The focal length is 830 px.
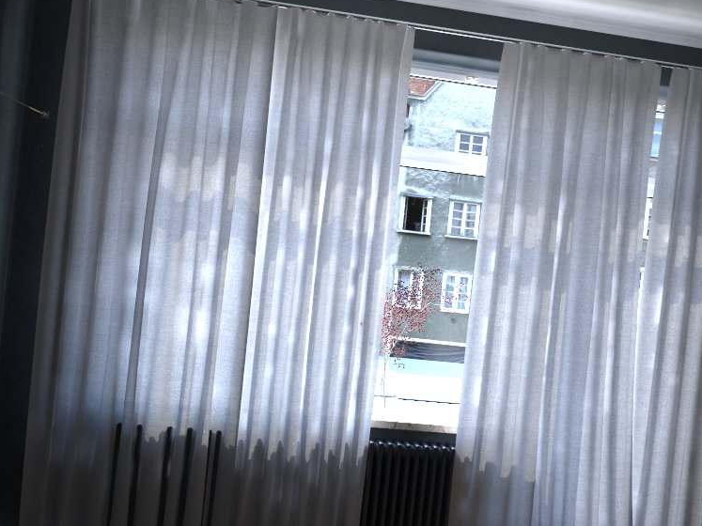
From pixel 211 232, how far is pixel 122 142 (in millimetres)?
580

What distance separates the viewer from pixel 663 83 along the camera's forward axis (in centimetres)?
440

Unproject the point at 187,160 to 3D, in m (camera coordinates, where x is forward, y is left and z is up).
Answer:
(3.91, 0.76, 0.48)

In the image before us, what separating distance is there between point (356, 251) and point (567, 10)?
64.7 inches

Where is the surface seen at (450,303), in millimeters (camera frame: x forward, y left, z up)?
(4195, -504, -207)

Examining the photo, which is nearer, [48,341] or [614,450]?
[48,341]

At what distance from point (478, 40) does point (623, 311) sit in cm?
156

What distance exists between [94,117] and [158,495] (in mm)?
1789

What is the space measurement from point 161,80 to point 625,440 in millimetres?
2867

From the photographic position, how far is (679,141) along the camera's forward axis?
13.9 ft

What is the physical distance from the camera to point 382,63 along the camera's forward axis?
405 cm

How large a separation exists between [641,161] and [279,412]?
2.19 metres

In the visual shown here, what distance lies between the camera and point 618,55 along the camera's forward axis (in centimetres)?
417

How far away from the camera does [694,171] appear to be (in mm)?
4241

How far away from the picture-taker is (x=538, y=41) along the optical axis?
431 centimetres

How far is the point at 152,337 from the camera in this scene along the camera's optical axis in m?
3.93

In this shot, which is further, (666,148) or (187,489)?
(666,148)

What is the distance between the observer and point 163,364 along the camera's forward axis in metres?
3.90

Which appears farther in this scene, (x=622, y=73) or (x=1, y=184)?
(x=622, y=73)

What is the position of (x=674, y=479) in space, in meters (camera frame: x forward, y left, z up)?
(4.19, -1.65, -1.11)

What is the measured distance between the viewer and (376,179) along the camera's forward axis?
13.3 feet
